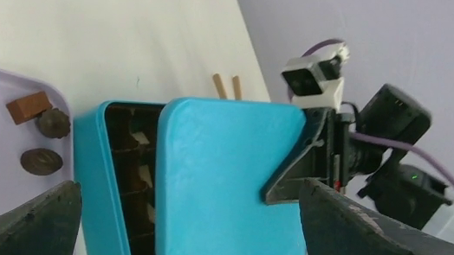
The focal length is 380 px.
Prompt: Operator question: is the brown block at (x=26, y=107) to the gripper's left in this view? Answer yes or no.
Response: Yes.

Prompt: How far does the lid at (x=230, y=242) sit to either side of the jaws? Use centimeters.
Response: right: 3.5

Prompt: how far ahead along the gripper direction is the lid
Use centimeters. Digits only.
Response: 6.1

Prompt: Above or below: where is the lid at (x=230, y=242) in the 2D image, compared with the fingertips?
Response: Below.

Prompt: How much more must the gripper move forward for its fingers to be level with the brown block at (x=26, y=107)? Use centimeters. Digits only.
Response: 15.4

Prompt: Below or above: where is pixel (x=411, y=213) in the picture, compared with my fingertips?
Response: Below.

